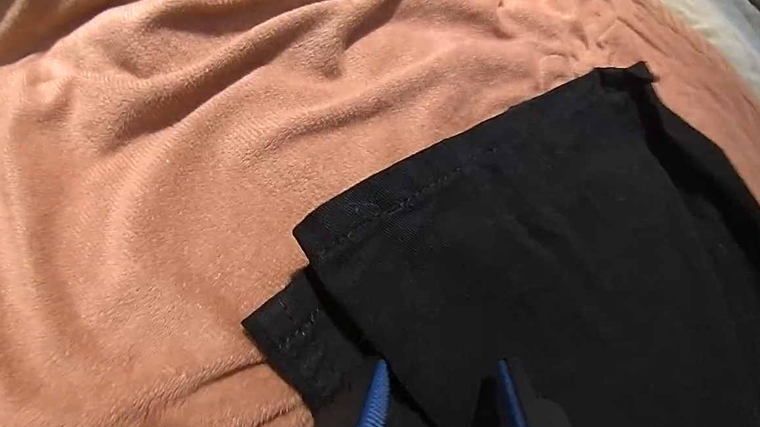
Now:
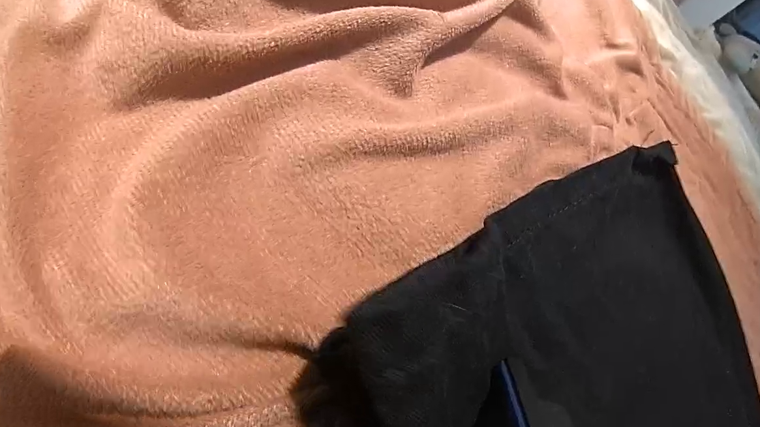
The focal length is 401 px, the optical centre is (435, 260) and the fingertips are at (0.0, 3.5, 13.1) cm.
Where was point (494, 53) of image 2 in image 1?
[419, 15]
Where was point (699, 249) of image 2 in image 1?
[699, 160]
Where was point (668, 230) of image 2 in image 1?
[651, 146]
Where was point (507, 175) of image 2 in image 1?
[441, 121]
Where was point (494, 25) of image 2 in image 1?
out of view
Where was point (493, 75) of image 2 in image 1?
[420, 36]
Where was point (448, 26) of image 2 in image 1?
[357, 7]
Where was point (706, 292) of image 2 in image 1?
[718, 203]
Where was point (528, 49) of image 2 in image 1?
[454, 3]
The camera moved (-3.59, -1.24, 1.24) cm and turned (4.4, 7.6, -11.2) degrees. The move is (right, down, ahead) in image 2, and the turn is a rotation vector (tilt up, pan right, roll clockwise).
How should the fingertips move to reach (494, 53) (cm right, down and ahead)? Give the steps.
Match in image 1: (419, 15)
Lens distortion: large, but it has little effect on this depth
With the camera's turn undone = (419, 15) rotated by (-4.4, -7.6, 11.2) degrees = (411, 50)
Shift in x = 411 − 494 = -83 px
Pixels from centre = 411 − 435 = -24 px
Depth = (focal length × move right − pixels from centre × move ahead) / shift = (401 × (-3.59) − (-24) × 1.24) / (-83) = (-1439.59 − (-29.76)) / (-83) = -1409.83 / (-83) = 17.0 cm
Right of the camera ≈ 2.8 cm
Down from the camera ≈ -9.8 cm
Offset = (right, down, depth) − fingertips = (2.8, -9.8, 17.0) − (0.0, 3.5, 13.1) = (2.8, -13.3, 3.9) cm
Between the fingers? no
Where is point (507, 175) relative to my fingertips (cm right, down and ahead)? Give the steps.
Match in image 1: (441, 121)
Lens distortion: small
With the camera's turn undone = (441, 121) rotated by (-4.4, -7.6, 11.2) degrees = (412, 153)
Shift in x = 412 − 507 = -95 px
Pixels from centre = 412 − 435 = -23 px
Depth = (focal length × move right − pixels from centre × move ahead) / shift = (401 × (-3.59) − (-23) × 1.24) / (-95) = (-1439.59 − (-28.52)) / (-95) = -1411.07 / (-95) = 14.9 cm
Right of the camera = (x − centre x) × depth / focal length = (507 − 435) × 14.9 / 401 = 2.7 cm
Down from the camera = (y − centre y) × depth / focal length = (175 − 260) × 14.9 / 401 = -3.2 cm
Offset = (right, down, depth) − fingertips = (2.7, -3.2, 14.9) − (0.0, 3.5, 13.1) = (2.7, -6.7, 1.8) cm
Between the fingers? no
